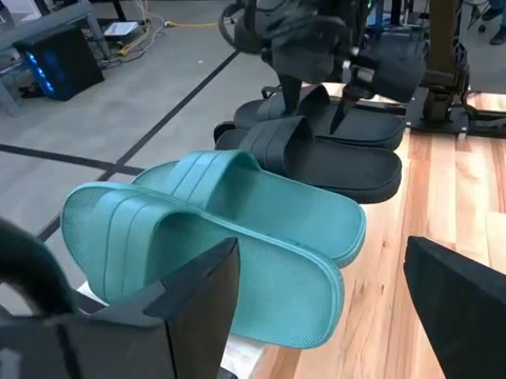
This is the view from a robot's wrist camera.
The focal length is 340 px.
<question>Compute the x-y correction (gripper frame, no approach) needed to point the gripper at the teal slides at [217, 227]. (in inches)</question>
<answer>left 2.9 in and down 2.8 in</answer>
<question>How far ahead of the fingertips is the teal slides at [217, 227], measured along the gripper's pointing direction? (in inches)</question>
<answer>about 6.5 in</answer>
